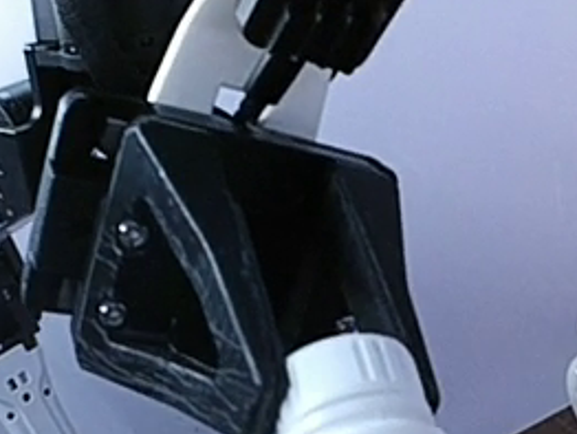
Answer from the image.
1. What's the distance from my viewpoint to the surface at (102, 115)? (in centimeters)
About 19.2 cm
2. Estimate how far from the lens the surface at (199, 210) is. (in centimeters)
About 15.4 cm
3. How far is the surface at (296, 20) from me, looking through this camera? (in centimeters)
About 17.9 cm
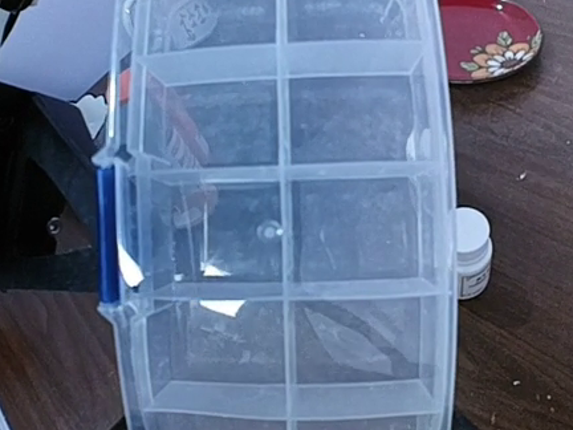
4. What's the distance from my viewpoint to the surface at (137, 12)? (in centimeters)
About 8.6 cm
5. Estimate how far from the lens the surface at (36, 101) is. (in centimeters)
About 12.9 cm
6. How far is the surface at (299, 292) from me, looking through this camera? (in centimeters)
About 8.6 cm
